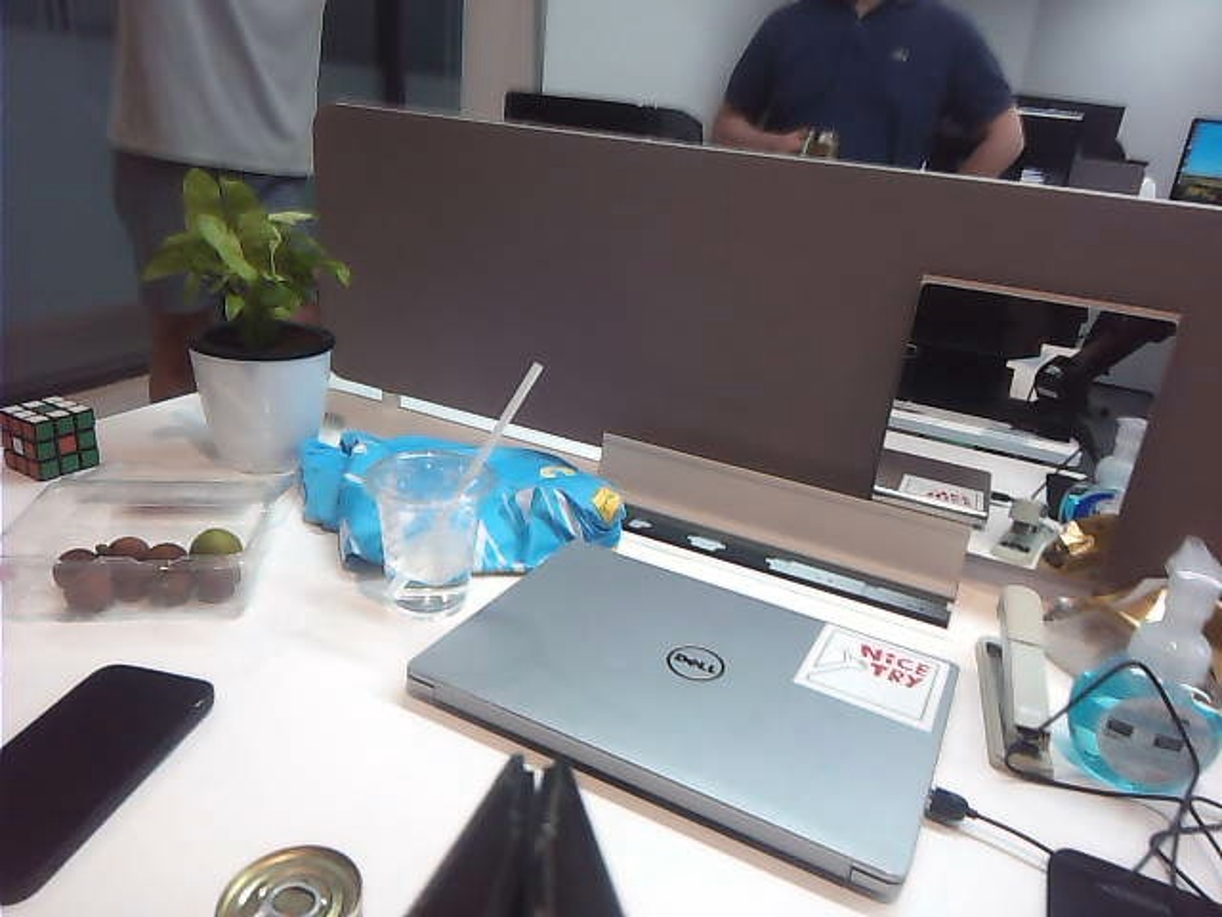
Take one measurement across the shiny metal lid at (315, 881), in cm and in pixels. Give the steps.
Actual size: about 5.2 cm
Edges: (230, 881), (361, 881)
Apparent size = 361 - 230 = 131 px
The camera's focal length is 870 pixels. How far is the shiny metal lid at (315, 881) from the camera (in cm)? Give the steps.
Distance from the camera = focal length * actual size / apparent size = 870 * 5.2 / 131 = 34.5 cm
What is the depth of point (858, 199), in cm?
77.1
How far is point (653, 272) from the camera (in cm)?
88.0
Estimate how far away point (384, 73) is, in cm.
356.6
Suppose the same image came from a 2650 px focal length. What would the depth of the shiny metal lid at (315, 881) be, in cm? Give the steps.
Distance from the camera = focal length * actual size / apparent size = 2650 * 5.2 / 131 = 105.2 cm
